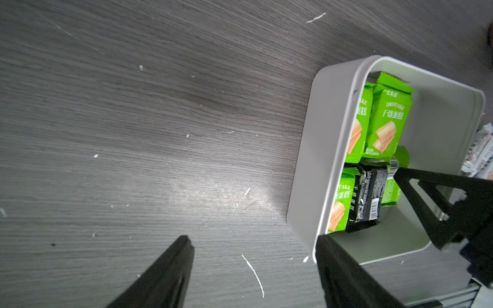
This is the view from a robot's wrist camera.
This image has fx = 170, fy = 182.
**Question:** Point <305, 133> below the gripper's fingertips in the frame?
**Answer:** No.

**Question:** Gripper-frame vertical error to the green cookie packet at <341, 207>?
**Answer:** 1.7 inches down.

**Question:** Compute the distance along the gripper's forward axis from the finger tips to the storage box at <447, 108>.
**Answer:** 5.7 inches.

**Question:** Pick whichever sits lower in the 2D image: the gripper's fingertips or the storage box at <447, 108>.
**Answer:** The gripper's fingertips.

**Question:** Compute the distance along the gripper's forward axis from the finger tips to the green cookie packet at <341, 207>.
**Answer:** 2.9 inches.

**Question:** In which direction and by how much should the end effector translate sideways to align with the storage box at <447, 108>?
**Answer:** 9.5 inches right.

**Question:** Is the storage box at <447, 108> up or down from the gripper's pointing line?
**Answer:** Up.

